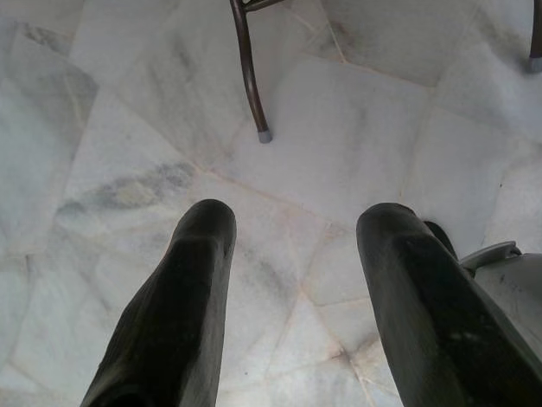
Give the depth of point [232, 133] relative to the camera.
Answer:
Around 27.0 in.
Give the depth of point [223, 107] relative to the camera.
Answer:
Around 27.4 in.
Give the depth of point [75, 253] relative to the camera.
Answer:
Around 30.8 in.
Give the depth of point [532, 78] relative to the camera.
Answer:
Around 22.4 in.
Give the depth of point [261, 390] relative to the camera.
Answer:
Around 25.9 in.
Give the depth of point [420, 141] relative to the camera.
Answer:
Around 23.5 in.
